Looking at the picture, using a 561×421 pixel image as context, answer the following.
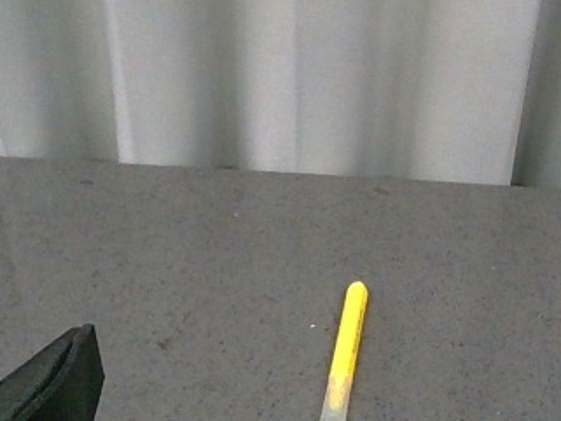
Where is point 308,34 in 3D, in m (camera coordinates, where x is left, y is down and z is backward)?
(-0.025, -0.155, -0.611)

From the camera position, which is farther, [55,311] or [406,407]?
[55,311]

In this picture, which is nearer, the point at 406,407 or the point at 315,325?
the point at 406,407

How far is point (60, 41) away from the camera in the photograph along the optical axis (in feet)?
2.250

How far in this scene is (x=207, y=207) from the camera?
0.638m

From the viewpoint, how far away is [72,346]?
0.093m

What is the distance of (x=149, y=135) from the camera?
0.694m

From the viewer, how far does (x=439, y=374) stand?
458mm

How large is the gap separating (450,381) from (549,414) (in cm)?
6.4

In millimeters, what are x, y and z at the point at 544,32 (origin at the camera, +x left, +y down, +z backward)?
(-236, -159, -611)

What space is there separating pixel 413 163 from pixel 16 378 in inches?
24.74

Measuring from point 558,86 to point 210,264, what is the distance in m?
0.372

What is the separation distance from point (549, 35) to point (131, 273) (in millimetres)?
422

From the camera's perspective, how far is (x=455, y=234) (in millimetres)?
602

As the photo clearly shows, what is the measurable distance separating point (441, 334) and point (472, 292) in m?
0.059

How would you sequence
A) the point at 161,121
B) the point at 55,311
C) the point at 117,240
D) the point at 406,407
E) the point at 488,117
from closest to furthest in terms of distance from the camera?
the point at 406,407 < the point at 55,311 < the point at 117,240 < the point at 488,117 < the point at 161,121

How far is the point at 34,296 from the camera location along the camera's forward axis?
0.528 metres

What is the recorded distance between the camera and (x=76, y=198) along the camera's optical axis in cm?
64.7

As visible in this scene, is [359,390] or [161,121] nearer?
[359,390]

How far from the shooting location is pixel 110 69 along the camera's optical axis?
0.672 m

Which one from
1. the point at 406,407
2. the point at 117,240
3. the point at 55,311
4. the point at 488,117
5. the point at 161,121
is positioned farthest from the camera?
the point at 161,121

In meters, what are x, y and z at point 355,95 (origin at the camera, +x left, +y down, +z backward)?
(-0.071, -0.108, -0.655)

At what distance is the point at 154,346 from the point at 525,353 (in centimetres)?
25.6
